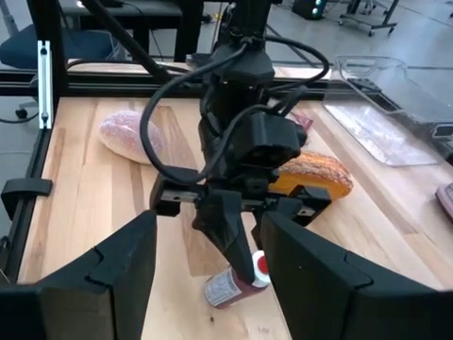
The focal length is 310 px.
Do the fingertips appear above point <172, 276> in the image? Yes
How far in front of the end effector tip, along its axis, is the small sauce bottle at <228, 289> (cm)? Approx. 13.1 centimetres
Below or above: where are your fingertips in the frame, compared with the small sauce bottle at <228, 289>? Above
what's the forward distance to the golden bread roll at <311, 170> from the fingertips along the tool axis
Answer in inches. Approx. 12.1 inches
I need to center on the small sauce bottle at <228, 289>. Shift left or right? Right
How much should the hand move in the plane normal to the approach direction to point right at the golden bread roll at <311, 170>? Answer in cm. Right by 17.2 centimetres, then down by 9.3 centimetres
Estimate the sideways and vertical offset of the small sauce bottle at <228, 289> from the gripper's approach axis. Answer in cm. Right by 3.3 centimetres, then down by 14.5 centimetres
